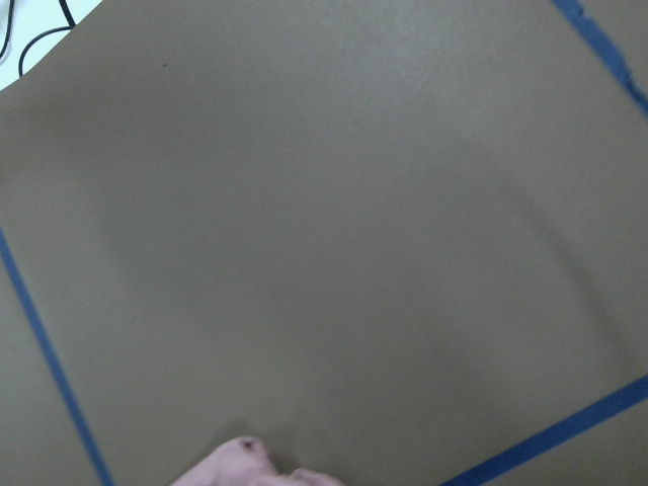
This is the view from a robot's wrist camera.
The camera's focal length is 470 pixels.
[request] depth of pixel (57,50)
I need it in millimetres.
[reply] 356
[request] Camera-to-pixel (594,235) range? I need it in millimetres.
[reply] 246
[request] please estimate depth for pixel (410,227)
I need it in millimetres.
[reply] 274
